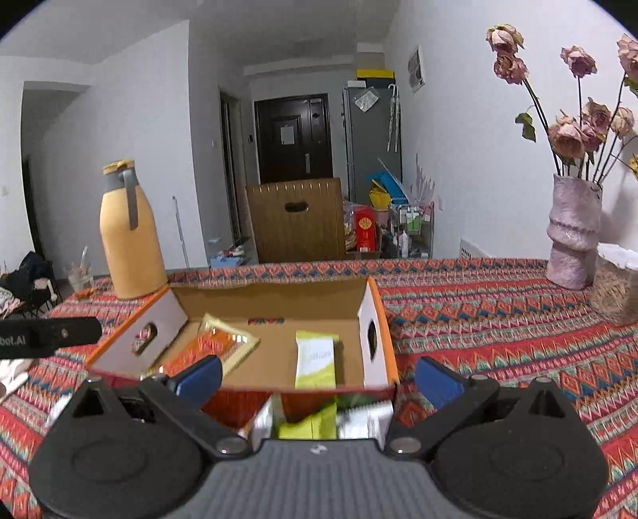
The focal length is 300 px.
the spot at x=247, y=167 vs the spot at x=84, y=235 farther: the spot at x=247, y=167
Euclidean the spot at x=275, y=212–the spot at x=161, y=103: 2.3 m
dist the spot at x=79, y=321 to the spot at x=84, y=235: 3.8 m
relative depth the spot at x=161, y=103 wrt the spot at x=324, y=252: 0.9 m
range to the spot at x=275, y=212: 1.2 m
